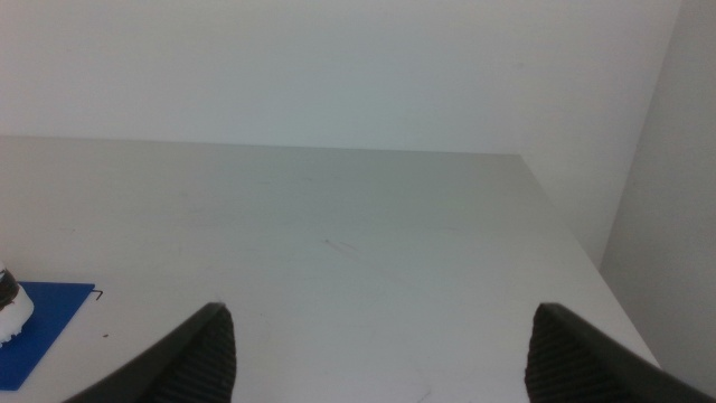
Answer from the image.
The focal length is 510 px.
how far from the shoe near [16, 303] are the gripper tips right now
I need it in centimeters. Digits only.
31.9
